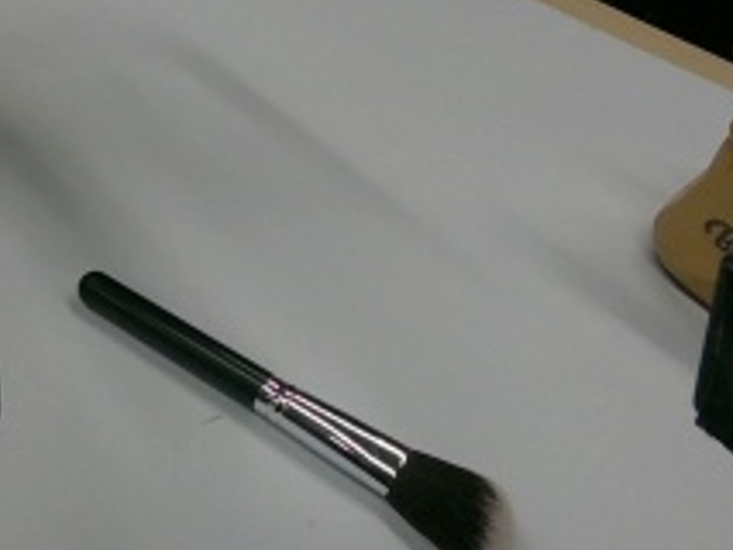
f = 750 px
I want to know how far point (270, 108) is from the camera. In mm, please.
Approximately 357 millimetres
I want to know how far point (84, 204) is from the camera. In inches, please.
Approximately 11.1 inches
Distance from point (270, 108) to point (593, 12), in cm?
Approximately 32.8 centimetres
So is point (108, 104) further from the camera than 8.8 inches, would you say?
Yep
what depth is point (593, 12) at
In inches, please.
Approximately 22.6 inches
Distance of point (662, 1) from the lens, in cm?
Approximately 194.5 centimetres
